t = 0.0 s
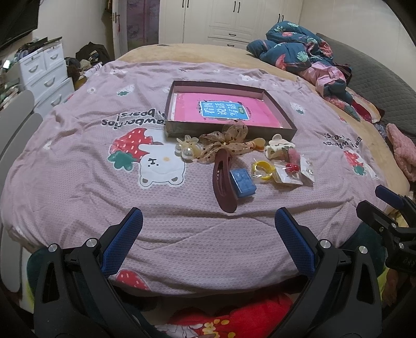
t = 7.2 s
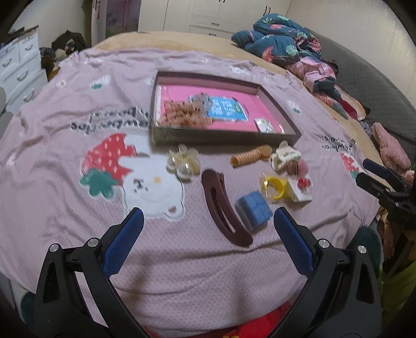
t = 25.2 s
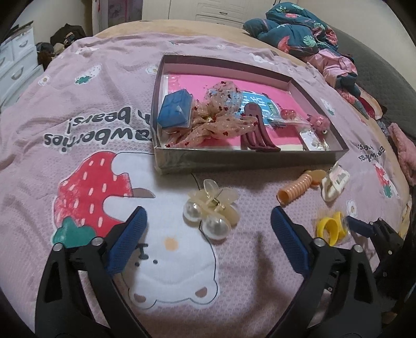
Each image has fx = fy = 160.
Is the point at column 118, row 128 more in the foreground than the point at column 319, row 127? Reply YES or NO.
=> YES
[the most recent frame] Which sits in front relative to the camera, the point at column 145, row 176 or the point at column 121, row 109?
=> The point at column 145, row 176
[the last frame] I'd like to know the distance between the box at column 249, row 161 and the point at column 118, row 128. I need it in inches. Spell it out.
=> Six inches
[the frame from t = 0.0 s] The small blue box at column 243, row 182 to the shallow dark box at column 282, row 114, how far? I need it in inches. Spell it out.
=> Eleven inches
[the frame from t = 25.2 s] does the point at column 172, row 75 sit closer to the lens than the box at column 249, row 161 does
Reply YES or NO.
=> NO
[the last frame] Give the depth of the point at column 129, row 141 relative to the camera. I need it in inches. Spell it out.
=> Six inches
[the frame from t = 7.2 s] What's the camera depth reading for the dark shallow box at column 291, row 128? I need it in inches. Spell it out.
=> Thirteen inches
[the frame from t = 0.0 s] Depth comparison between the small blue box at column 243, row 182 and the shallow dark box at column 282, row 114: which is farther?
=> The shallow dark box
